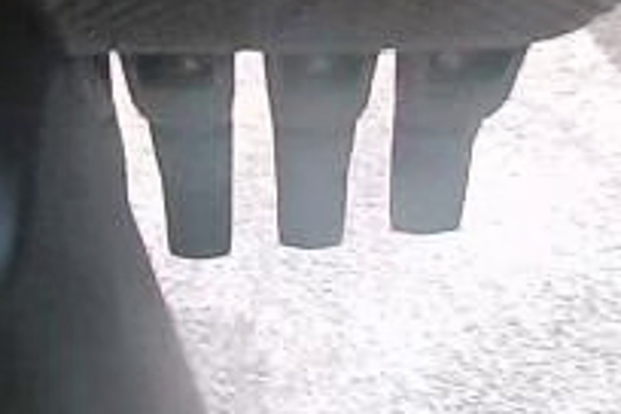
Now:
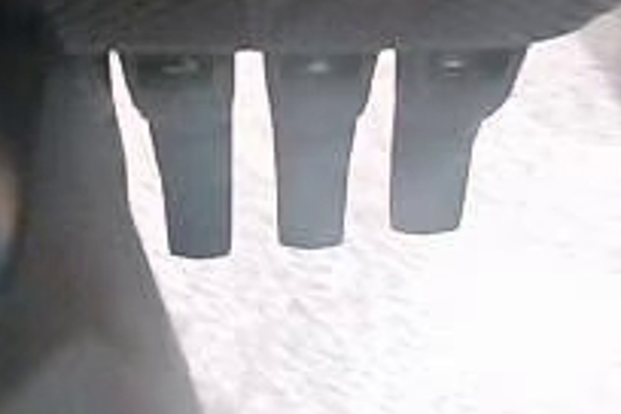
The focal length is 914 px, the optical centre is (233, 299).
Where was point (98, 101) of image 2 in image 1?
on the gripper
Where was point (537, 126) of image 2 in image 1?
hidden
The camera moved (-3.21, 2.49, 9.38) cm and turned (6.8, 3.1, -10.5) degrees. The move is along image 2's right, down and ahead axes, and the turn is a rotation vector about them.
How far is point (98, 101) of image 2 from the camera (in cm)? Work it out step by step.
Match in image 1: it moves with the camera, so can't triangulate
Depth ≈ 7.3 cm
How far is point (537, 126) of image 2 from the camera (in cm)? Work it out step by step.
Match in image 1: hidden, so can't triangulate
Depth ≈ 59.9 cm
